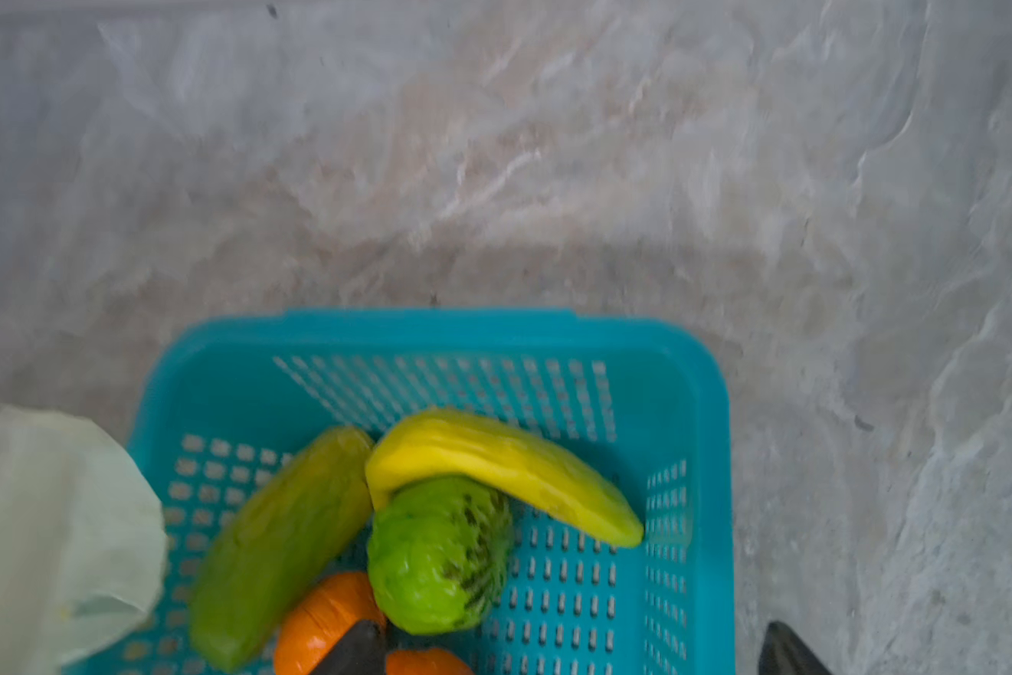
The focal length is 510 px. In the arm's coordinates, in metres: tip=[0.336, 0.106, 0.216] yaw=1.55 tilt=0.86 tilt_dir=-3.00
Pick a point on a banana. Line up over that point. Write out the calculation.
Banana: pixel (502, 470)
Going straight down, the gripper lands at: (640, 590)
Error right in the image ≈ -0.062 m
Error up in the image ≈ 0.053 m
Image right, in the arm's axes = (cos(yaw), sin(yaw)) = (cos(1.55), sin(1.55)) = (0.021, 1.000)
Image up, in the arm's axes = (-sin(yaw), cos(yaw)) = (-1.000, 0.021)
Move = error right × image right + error up × image up = -0.062 × (0.021, 1.000) + 0.053 × (-1.000, 0.021) = (-0.054, -0.061) m
New position = tip + move = (0.336, 0.106) + (-0.054, -0.061) = (0.282, 0.045) m
Length of the move = √((-0.054)² + (-0.061)²) = 0.081 m
Lined up before the move (within 0.02 m)? 0.081 ≥ 0.02, so no
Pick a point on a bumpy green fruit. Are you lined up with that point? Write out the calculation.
Bumpy green fruit: pixel (438, 563)
Going straight down, the gripper lands at: (640, 590)
Error right in the image ≈ -0.085 m
Error up in the image ≈ 0.013 m
Image right, in the arm's axes = (cos(yaw), sin(yaw)) = (cos(1.55), sin(1.55)) = (0.021, 1.000)
Image up, in the arm's axes = (-sin(yaw), cos(yaw)) = (-1.000, 0.021)
Move = error right × image right + error up × image up = -0.085 × (0.021, 1.000) + 0.013 × (-1.000, 0.021) = (-0.015, -0.085) m
New position = tip + move = (0.336, 0.106) + (-0.015, -0.085) = (0.321, 0.021) m
Length of the move = √((-0.015)² + (-0.085)²) = 0.086 m
Lined up (within 0.02 m)? 0.086 ≥ 0.02, so no
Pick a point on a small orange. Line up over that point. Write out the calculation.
Small orange: pixel (319, 615)
Going straight down, the gripper lands at: (640, 590)
Error right in the image ≈ -0.152 m
Error up in the image ≈ -0.009 m
Image right, in the arm's axes = (cos(yaw), sin(yaw)) = (cos(1.55), sin(1.55)) = (0.021, 1.000)
Image up, in the arm's axes = (-sin(yaw), cos(yaw)) = (-1.000, 0.021)
Move = error right × image right + error up × image up = -0.152 × (0.021, 1.000) + (-0.009) × (-1.000, 0.021) = (0.006, -0.152) m
New position = tip + move = (0.336, 0.106) + (0.006, -0.152) = (0.342, -0.046) m
Length of the move = √(0.006² + (-0.152)²) = 0.152 m
Lined up before the move (within 0.02 m)? 0.152 ≥ 0.02, so no
